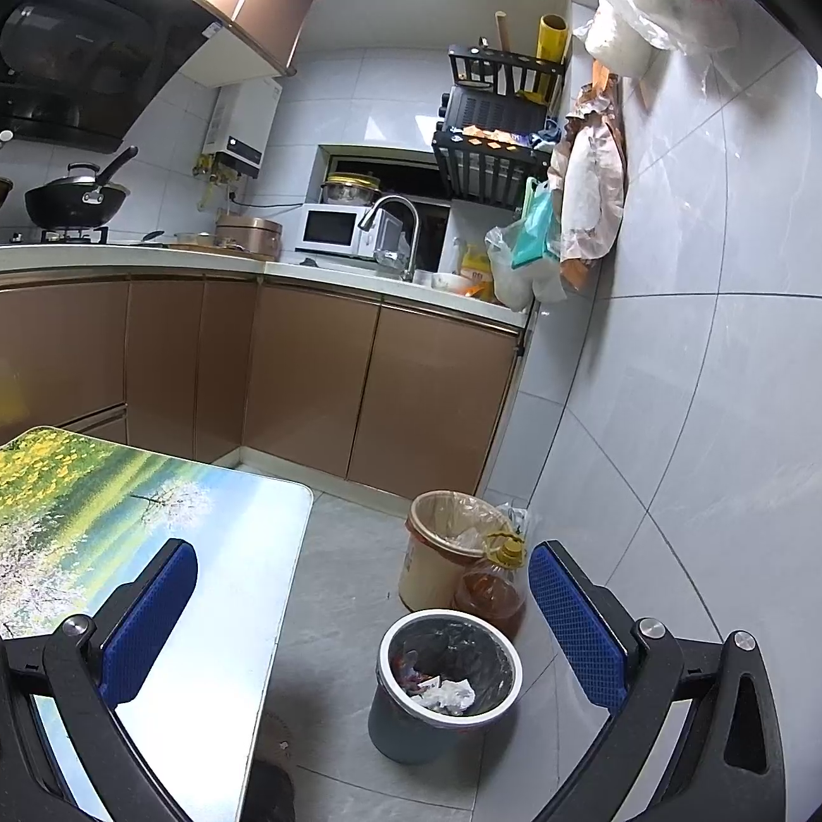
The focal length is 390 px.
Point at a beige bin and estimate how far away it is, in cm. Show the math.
Location: (441, 515)
Endpoints: (399, 593), (477, 497)
Span in the image = √((477 − 399)² + (593 − 497)²) = 124 px
Physical span ≈ 34.4 cm
Distance from the camera = focal length × physical span / span in the image = 390 × 34.4 / 124 = 108.2 cm
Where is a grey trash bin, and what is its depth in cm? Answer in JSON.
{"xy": [451, 643], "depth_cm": 66.0}
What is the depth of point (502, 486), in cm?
108.9
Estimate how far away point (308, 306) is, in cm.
128.2
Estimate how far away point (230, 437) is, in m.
1.44
